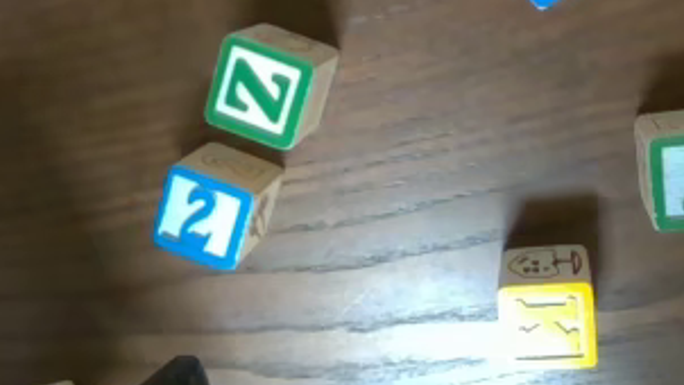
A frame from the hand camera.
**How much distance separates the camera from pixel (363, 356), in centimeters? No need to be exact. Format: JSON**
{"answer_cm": 29}

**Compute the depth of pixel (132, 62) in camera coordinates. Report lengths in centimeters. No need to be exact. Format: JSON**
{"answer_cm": 27}

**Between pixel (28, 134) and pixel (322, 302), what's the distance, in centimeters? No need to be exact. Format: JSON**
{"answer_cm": 13}

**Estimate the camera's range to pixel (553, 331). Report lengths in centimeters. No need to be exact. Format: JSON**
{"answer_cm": 23}

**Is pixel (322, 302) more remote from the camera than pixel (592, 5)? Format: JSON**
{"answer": true}

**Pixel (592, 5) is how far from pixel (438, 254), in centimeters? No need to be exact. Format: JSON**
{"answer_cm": 10}

